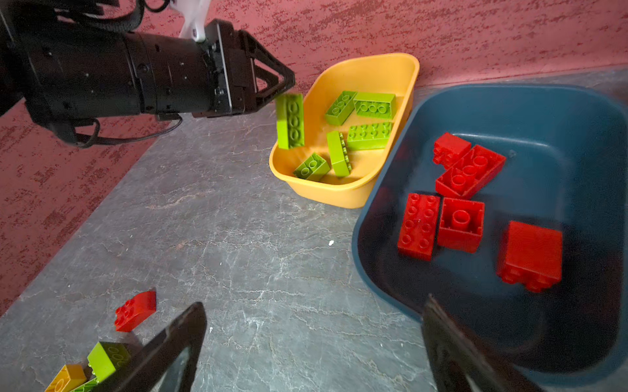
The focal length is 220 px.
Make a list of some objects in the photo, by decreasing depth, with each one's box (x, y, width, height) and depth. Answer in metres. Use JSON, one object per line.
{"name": "yellow bin", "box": [269, 53, 150, 155], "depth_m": 0.351}
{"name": "red toy brick", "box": [114, 291, 42, 41], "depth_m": 0.315}
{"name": "red toy brick", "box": [433, 133, 39, 36], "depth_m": 0.253}
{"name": "red toy brick", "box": [435, 145, 71, 54], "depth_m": 0.243}
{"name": "red toy brick", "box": [398, 193, 42, 68], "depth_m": 0.227}
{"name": "red toy brick", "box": [437, 198, 48, 55], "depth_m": 0.199}
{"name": "red toy brick", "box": [497, 221, 65, 72], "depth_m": 0.174}

